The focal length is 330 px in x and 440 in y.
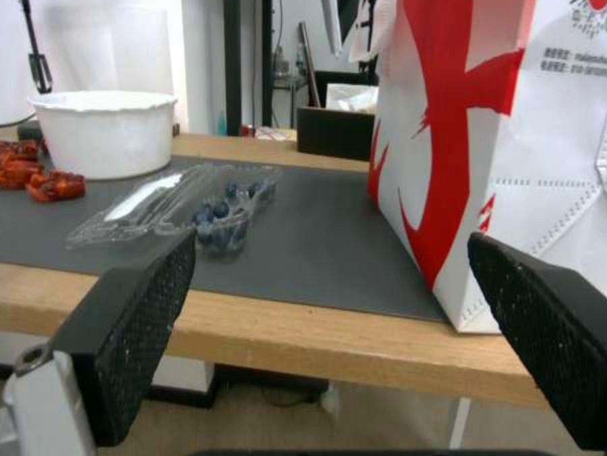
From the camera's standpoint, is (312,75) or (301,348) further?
(312,75)

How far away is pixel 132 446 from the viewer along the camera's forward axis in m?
1.05

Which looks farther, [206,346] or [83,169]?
[83,169]

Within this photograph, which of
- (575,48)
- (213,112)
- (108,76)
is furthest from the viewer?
(213,112)

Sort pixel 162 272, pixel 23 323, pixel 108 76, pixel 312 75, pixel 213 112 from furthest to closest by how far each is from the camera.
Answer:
1. pixel 312 75
2. pixel 213 112
3. pixel 108 76
4. pixel 23 323
5. pixel 162 272

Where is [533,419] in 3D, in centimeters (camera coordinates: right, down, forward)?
(84.8, 52.8, 120.4)

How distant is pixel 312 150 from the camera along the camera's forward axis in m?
0.76

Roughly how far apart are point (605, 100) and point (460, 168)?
0.09 m

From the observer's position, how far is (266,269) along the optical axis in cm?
33.3

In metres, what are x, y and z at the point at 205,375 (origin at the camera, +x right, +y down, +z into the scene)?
(-0.344, 0.392, 1.156)

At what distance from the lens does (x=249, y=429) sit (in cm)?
112.3

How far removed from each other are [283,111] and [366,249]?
63.47 inches

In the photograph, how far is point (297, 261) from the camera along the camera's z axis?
0.35 m

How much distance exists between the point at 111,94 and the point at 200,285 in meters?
0.53

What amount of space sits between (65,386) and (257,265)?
0.28 metres

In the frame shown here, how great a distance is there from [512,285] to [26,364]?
0.12 meters

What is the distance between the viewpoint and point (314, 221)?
43.6cm

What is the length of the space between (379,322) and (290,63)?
99.82 inches

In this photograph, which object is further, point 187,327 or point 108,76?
point 108,76

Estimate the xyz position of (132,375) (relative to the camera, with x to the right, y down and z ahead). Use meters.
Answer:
(-0.041, 0.027, 0.079)

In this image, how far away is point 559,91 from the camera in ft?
0.69

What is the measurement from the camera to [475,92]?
23.1 cm

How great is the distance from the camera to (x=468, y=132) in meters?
0.24
